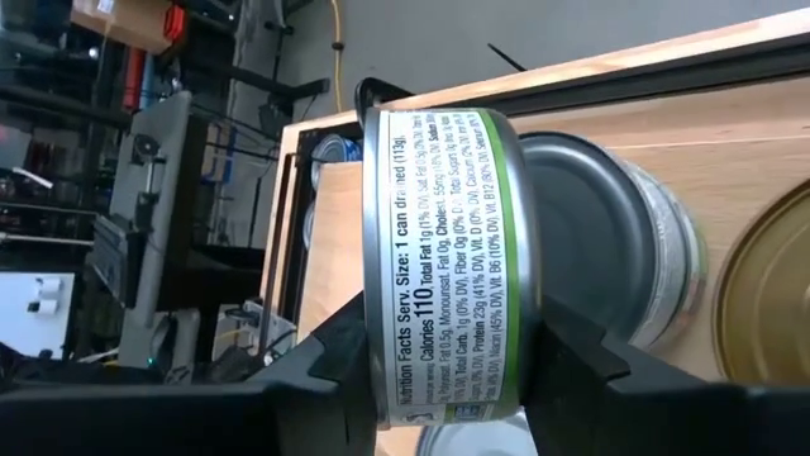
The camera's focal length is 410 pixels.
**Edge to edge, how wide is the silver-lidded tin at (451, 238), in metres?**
0.033 metres or so.

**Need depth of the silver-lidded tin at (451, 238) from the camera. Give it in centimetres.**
That's 7.8 centimetres.

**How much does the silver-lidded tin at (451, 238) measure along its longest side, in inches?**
Around 2.7 inches long.

